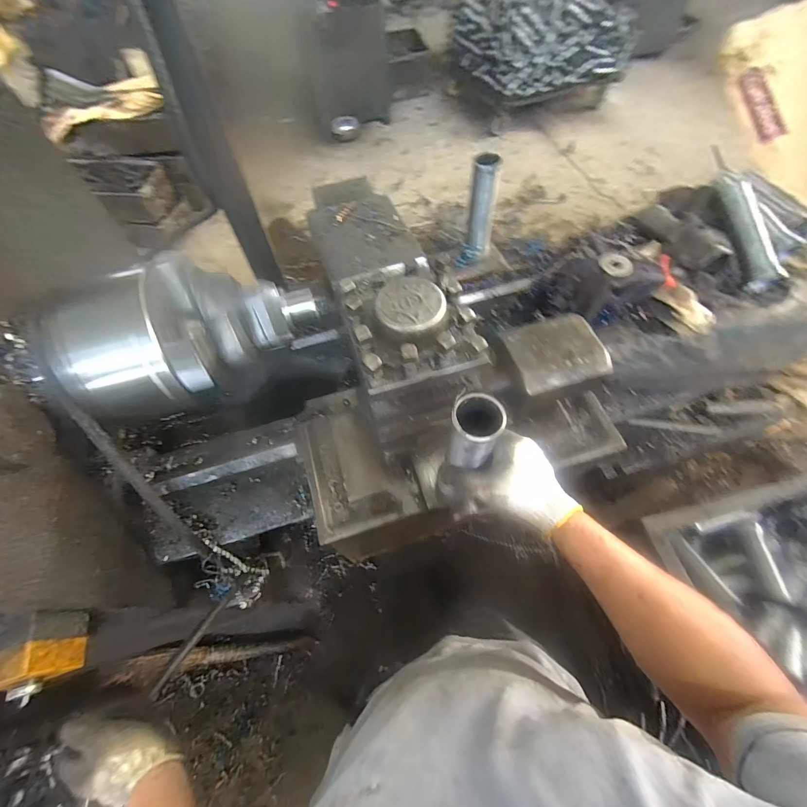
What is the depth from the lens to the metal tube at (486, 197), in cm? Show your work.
Opposite edges: (491, 152), (477, 255)
Physical span across the view ~ 19.6 cm
Span in pixels = sqrt((491 - 477)**2 + (255 - 152)**2) = 104 px
Focal length ~ 380 px
Distance from the camera = focal length * physical span / span in pixels = 380 * 19.6 / 104 = 71.6 cm
